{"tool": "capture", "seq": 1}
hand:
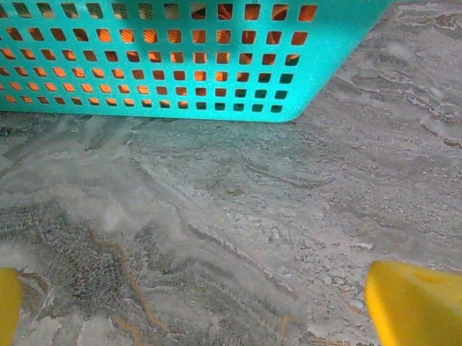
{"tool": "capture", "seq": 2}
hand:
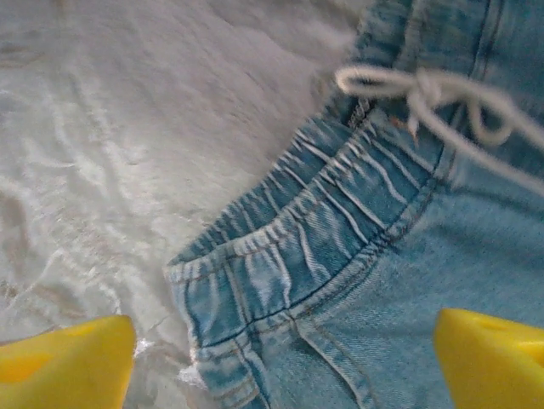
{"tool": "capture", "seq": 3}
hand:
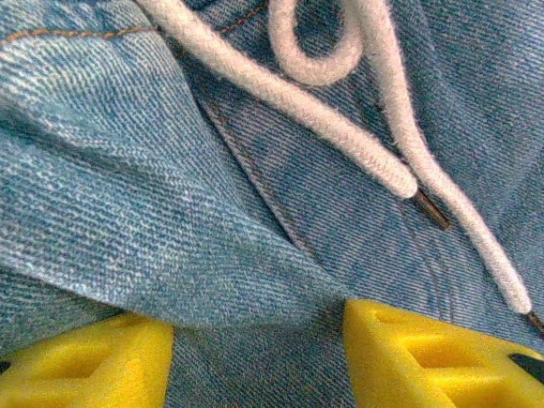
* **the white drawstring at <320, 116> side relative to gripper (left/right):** Right.
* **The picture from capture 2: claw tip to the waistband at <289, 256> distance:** 3 inches.
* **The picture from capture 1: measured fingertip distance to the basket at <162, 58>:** 4 inches.
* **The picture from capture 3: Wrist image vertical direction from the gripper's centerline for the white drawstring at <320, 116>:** Up.
